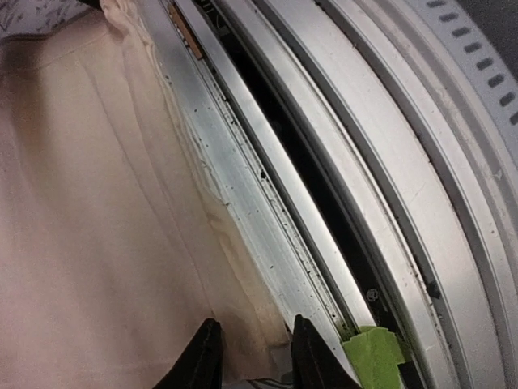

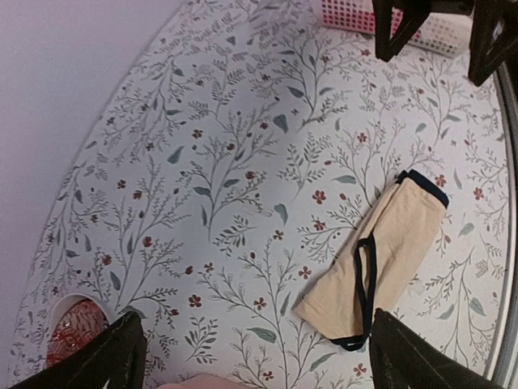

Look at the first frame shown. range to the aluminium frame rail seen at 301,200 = 12 cm
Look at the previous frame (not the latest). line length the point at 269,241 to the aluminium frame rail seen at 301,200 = 2 cm
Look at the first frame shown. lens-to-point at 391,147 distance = 10 cm
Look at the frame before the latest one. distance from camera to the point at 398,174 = 10 cm
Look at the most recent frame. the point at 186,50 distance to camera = 49 cm
